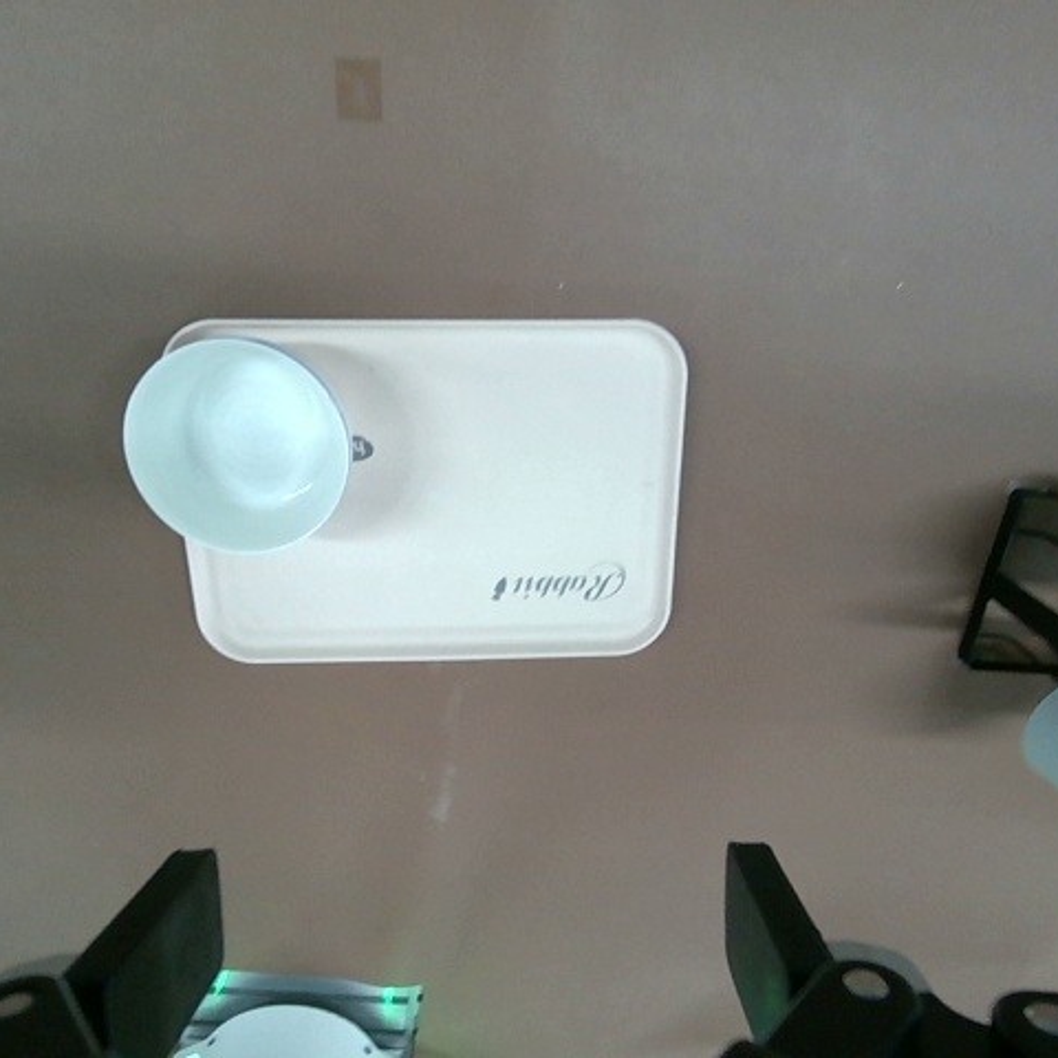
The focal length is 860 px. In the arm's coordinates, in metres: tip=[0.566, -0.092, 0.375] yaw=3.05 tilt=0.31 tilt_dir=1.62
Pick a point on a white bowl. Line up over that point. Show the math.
White bowl: pixel (239, 446)
Going straight down, the gripper lands at: (484, 400)
Offset right in the image ≈ -0.144 m
Offset up in the image ≈ -0.018 m
Image right, in the arm's axes = (cos(yaw), sin(yaw)) = (cos(3.05), sin(3.05)) = (-0.996, 0.091)
Image up, in the arm's axes = (-sin(yaw), cos(yaw)) = (-0.091, -0.996)
Move = offset right × image right + offset up × image up = -0.144 × (-0.996, 0.091) + (-0.018) × (-0.091, -0.996) = (0.145, 0.005) m
New position = tip + move = (0.566, -0.092) + (0.145, 0.005) = (0.711, -0.087) m
Distance to move = √(0.145² + 0.005²) = 0.145 m
Lined up to begin with (within 0.02 m)? 0.145 ≥ 0.02, so no
